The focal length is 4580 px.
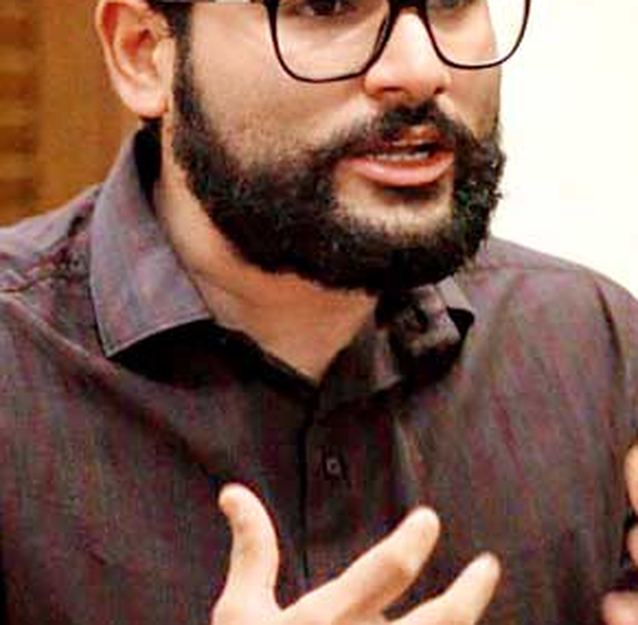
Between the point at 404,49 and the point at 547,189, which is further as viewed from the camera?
the point at 547,189

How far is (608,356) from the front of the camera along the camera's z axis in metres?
3.30

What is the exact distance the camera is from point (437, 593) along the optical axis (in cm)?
310

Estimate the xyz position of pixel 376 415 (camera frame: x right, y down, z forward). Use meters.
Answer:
(0.04, 0.07, 3.09)

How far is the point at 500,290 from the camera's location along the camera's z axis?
3300mm

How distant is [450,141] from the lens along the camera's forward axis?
2.92 m

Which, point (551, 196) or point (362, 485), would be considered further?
point (551, 196)

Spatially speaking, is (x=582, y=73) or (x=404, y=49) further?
(x=582, y=73)

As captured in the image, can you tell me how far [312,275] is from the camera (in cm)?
295

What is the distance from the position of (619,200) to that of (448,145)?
1597mm

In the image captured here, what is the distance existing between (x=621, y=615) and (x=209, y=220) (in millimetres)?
631

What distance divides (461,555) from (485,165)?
11.2 inches

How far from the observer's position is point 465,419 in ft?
10.4

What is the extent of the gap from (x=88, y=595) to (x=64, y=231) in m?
0.36

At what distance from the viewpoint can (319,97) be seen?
2.92 metres

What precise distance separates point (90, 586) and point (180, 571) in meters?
0.06

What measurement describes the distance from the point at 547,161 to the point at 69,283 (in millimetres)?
1554

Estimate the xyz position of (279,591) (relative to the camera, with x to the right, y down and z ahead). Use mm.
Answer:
(-26, 181, 2971)

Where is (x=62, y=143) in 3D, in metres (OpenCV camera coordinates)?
(-0.31, -0.20, 5.47)

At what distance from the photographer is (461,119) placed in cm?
293

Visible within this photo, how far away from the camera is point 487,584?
236 centimetres
